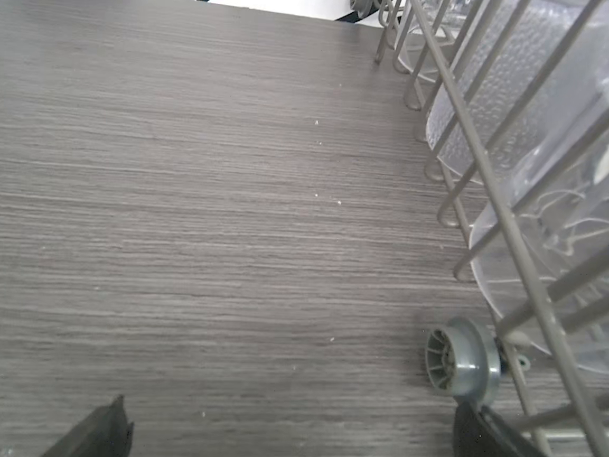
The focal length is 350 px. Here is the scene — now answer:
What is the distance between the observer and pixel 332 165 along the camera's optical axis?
0.783 ft

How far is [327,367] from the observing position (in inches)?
6.48

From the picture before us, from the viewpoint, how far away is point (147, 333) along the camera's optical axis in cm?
15.8

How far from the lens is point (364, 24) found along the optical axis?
38.6 cm

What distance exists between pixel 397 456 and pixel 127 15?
1.237ft

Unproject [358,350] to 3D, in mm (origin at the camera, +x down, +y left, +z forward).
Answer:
(54, -25, 172)

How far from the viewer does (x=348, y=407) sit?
157 millimetres

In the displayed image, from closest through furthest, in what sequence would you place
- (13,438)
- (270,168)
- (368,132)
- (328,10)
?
(13,438), (270,168), (368,132), (328,10)

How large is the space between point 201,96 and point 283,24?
5.90 inches

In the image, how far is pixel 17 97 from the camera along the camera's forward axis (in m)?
0.228

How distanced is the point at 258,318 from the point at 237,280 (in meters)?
0.021

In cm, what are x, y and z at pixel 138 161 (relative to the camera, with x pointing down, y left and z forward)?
(-3.8, 10.2, 21.0)

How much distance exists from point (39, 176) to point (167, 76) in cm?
11.7

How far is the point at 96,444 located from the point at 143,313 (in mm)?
84

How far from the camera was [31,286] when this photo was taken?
159mm

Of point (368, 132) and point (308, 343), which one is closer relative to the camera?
point (308, 343)

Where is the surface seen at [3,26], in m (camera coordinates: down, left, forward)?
(-0.155, 0.248, 0.276)

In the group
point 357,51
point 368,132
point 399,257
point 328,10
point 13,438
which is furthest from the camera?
point 328,10

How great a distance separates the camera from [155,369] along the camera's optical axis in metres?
0.150

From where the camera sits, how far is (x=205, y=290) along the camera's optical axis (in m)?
0.174

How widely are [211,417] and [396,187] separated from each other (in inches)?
6.63

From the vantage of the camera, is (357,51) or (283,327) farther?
(357,51)

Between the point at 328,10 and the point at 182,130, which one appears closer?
the point at 182,130
